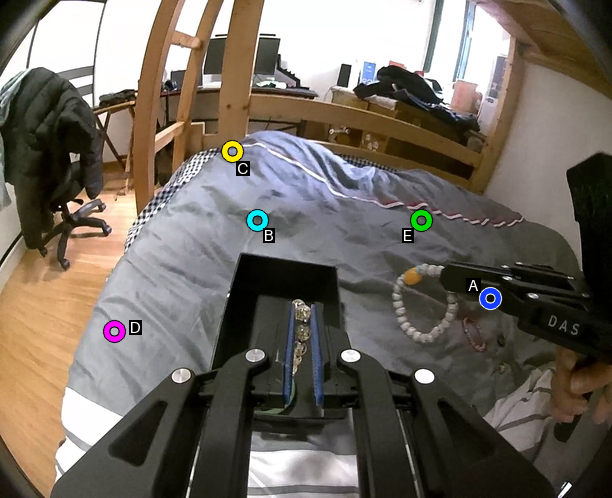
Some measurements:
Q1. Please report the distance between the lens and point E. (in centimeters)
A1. Roughly 49.8 centimeters

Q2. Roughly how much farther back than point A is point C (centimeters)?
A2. Roughly 30.9 centimeters

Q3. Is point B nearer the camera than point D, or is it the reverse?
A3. Point D

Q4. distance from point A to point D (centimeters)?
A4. Roughly 31.4 centimeters

